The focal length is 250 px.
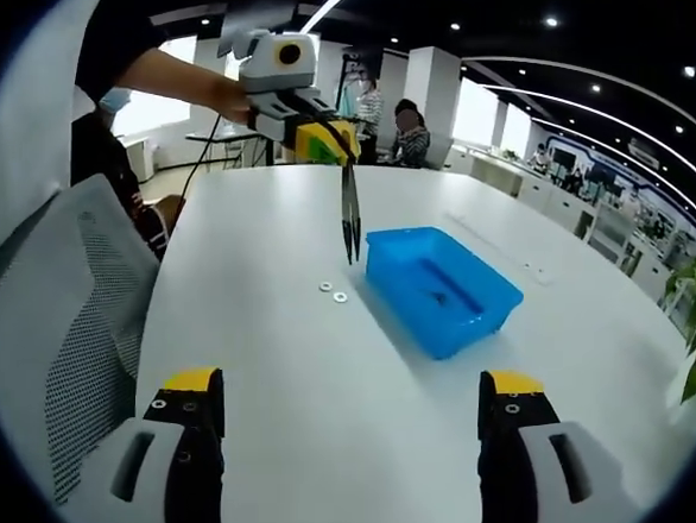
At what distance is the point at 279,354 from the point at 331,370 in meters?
0.05

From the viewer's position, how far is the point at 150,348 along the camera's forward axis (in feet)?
0.57

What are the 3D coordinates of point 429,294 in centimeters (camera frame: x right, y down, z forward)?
(9.9, 4.0, 29.4)

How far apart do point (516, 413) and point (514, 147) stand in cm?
697.5

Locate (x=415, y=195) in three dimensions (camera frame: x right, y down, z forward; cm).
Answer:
(18.0, -17.8, 64.4)

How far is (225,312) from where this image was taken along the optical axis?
9.25 inches

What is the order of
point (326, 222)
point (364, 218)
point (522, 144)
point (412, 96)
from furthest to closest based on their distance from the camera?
point (522, 144) > point (412, 96) > point (364, 218) > point (326, 222)

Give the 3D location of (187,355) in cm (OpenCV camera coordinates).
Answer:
(-14.5, 8.5, 18.1)

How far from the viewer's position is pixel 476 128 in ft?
14.79

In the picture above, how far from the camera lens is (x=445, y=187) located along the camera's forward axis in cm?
79.7

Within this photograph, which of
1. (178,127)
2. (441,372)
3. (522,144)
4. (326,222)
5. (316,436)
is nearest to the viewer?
(316,436)

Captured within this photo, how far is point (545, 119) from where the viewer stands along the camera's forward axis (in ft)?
13.15

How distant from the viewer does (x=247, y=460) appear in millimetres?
120

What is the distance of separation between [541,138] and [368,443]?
7.13 meters

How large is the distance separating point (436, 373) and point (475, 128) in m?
5.94

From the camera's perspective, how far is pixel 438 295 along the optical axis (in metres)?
0.29

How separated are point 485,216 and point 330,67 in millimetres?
4479

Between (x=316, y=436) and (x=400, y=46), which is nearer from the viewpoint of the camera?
(x=316, y=436)

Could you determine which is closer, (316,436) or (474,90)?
(316,436)

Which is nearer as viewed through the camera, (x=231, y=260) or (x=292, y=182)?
(x=231, y=260)

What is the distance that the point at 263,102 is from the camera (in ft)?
0.63

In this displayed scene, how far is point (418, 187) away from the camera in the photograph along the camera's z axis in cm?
73.1

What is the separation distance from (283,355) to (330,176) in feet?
2.00
